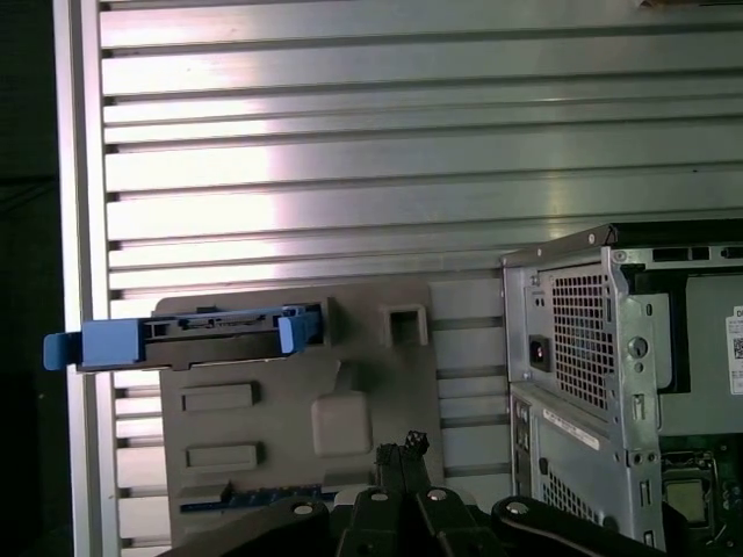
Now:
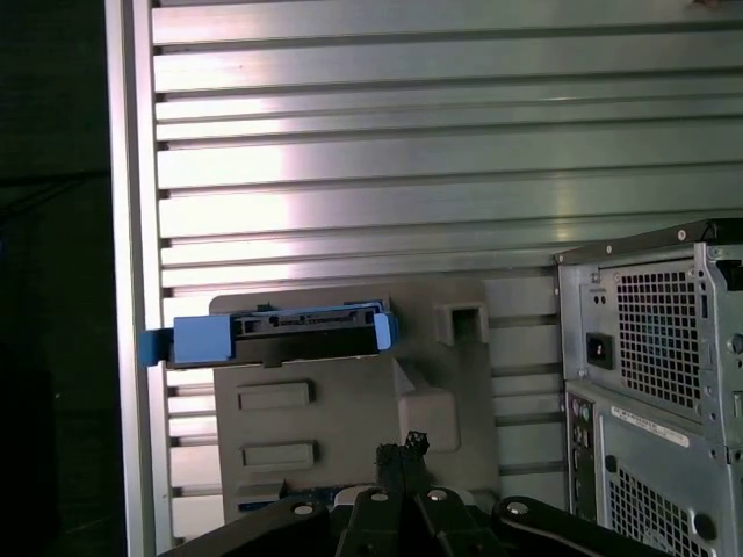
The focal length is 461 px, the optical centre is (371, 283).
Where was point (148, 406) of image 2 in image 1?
[95, 408]
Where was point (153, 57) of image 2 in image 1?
[102, 60]
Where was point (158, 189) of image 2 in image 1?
[106, 192]
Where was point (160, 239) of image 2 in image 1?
[109, 242]
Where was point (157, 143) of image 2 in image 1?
[105, 146]
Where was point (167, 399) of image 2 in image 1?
[115, 401]
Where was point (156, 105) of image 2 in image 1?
[104, 108]
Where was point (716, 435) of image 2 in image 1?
[619, 438]
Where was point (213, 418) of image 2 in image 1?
[159, 419]
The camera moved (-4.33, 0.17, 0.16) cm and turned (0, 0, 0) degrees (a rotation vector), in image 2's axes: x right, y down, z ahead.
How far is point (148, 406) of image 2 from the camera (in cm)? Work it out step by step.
Same point in image 1: (95, 408)
Lens distortion: small
Corrected for the turn = (95, 408) rotated by (0, 0, 0) degrees = (95, 408)
Shift in x = 95 − 148 = -53 px
Pixels from centre = 95 − 371 = -276 px
Depth = (focal length × move right − pixels from centre × move ahead) / shift = (461 × (-4.33) − (-276) × 0.16) / (-53) = (-1996.13 − (-44.16)) / (-53) = -1951.97 / (-53) = 36.8 cm
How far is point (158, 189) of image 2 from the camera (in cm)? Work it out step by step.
Same point in image 1: (106, 192)
Lens distortion: small
Corrected for the turn = (106, 192) rotated by (0, 0, 0) degrees = (106, 192)
Shift in x = 106 − 158 = -52 px
Pixels from centre = 106 − 371 = -265 px
Depth = (focal length × move right − pixels from centre × move ahead) / shift = (461 × (-4.33) − (-265) × 0.16) / (-52) = (-1996.13 − (-42.4)) / (-52) = -1953.73 / (-52) = 37.6 cm
